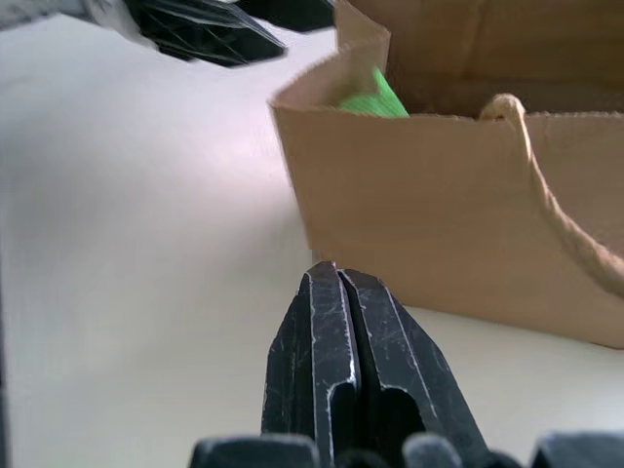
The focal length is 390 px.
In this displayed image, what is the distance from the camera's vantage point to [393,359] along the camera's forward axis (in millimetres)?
61

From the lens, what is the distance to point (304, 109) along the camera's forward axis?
0.439 feet

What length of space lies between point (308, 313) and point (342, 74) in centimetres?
12.5

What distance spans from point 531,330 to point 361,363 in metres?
0.157

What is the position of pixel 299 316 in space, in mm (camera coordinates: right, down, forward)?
(-2, 15, 70)

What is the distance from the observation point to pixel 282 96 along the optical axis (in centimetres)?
14.4

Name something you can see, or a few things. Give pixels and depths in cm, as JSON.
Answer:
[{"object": "bag wall", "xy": [440, 214], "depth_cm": 14.5}, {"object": "green stem", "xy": [382, 103], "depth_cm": 17.1}]

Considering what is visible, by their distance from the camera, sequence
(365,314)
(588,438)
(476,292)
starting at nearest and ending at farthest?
(588,438), (365,314), (476,292)

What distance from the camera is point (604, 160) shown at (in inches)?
4.56

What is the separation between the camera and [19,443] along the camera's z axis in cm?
17.8

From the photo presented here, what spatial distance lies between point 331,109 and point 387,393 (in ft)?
0.325

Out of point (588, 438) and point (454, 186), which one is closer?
point (588, 438)

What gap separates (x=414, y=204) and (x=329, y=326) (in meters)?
0.093

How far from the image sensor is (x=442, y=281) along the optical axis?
0.170 meters

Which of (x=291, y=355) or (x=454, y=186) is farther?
(x=454, y=186)

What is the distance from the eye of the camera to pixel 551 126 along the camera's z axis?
11.2cm

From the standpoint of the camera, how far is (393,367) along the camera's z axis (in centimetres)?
6.0

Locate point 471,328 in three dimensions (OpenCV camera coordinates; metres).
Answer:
(0.078, 0.045, 0.185)
